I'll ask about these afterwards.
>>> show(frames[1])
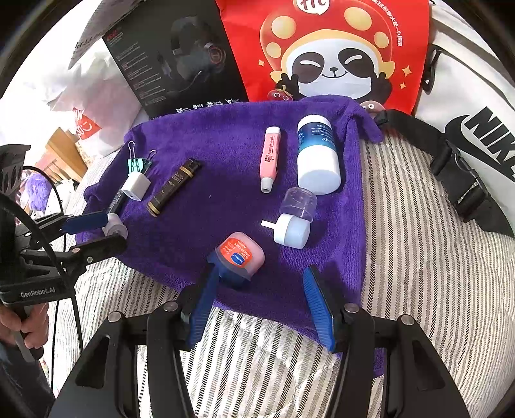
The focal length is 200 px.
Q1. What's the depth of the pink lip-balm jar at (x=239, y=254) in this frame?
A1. approx. 13.8 centimetres

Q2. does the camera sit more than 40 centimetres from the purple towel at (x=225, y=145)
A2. no

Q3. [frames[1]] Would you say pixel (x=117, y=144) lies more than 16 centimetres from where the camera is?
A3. yes

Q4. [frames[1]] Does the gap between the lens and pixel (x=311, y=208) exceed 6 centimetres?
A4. yes

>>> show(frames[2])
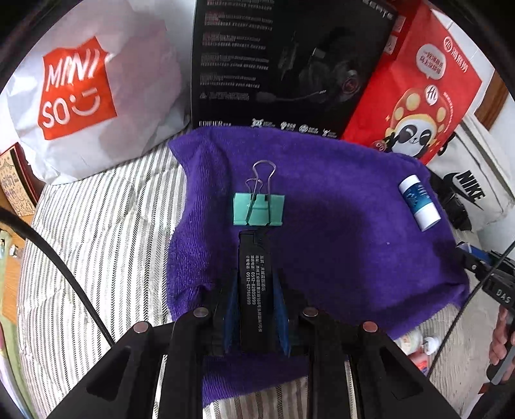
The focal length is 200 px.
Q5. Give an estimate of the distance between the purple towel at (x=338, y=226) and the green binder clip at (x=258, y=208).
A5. approx. 8.3 centimetres

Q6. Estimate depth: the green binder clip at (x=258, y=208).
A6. approx. 16.1 centimetres

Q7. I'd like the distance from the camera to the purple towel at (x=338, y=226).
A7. approx. 18.3 centimetres

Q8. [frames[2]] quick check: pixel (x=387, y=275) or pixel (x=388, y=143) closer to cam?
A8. pixel (x=387, y=275)

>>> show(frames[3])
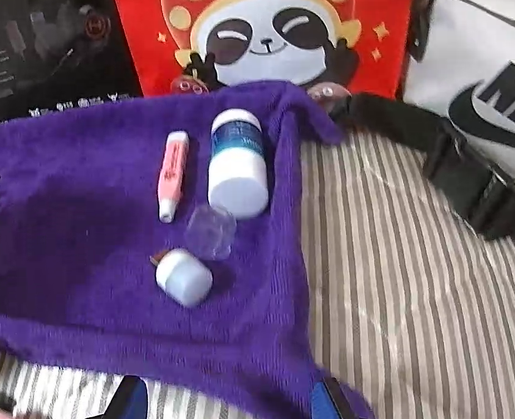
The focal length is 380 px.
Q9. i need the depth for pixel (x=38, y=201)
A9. approx. 26.7 centimetres

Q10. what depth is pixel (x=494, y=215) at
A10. approx. 21.2 centimetres

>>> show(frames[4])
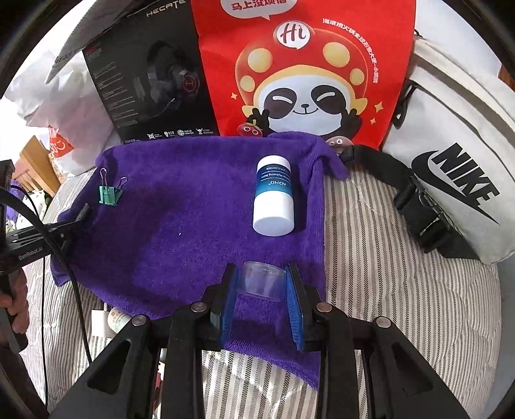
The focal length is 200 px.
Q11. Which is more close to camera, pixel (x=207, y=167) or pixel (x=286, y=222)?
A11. pixel (x=286, y=222)

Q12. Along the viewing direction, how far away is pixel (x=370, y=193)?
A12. approx. 21.3 centimetres

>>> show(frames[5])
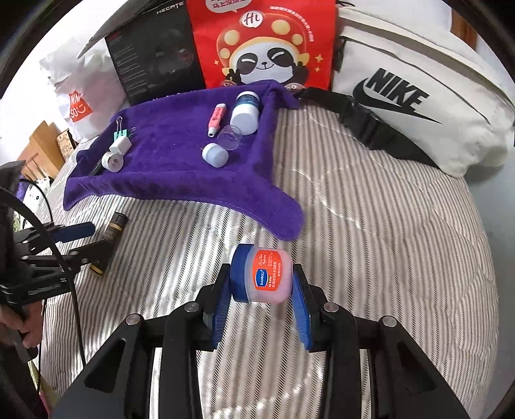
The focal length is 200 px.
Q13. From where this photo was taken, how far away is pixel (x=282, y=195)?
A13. approx. 16.0 centimetres

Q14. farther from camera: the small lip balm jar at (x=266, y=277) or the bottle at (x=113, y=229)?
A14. the bottle

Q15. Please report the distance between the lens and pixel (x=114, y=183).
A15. approx. 18.8 centimetres

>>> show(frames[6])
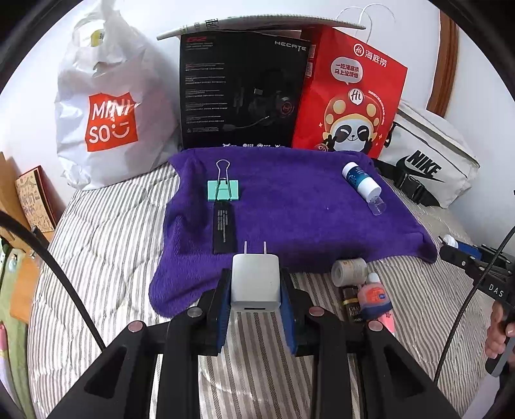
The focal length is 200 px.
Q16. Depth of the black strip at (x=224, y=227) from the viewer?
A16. approx. 21.5 centimetres

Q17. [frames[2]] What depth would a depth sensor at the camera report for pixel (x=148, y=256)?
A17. approx. 14.5 centimetres

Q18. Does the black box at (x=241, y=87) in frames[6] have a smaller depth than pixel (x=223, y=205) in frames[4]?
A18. no

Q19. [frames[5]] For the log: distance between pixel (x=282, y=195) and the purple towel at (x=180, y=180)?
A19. approx. 9.5 centimetres

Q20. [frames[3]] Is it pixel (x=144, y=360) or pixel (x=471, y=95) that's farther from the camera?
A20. pixel (x=471, y=95)

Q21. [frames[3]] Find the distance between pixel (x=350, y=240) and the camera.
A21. approx. 22.6 centimetres

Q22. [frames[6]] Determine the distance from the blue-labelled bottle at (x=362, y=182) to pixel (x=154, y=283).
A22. approx. 32.5 centimetres

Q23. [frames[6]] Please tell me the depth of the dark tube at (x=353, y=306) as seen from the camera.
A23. approx. 16.9 centimetres

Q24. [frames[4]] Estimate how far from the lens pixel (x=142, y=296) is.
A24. approx. 15.9 centimetres

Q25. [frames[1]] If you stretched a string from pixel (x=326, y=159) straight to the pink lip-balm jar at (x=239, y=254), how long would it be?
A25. approx. 9.6 centimetres

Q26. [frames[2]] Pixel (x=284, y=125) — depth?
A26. approx. 23.0 centimetres

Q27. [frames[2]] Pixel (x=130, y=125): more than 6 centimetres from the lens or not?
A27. yes

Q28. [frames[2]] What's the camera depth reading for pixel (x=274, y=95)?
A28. approx. 19.0 centimetres

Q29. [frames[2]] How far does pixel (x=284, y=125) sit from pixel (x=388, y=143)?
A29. approx. 16.2 centimetres

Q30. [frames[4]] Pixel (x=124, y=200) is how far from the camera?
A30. approx. 22.7 centimetres

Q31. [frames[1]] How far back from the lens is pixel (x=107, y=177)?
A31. approx. 22.6 centimetres

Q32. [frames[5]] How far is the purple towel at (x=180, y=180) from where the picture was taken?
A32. approx. 17.2 centimetres

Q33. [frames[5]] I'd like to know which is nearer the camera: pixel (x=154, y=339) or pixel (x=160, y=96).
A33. pixel (x=154, y=339)

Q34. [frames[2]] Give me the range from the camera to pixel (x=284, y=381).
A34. approx. 11.0 centimetres

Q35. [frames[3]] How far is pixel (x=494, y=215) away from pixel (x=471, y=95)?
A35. approx. 9.7 centimetres

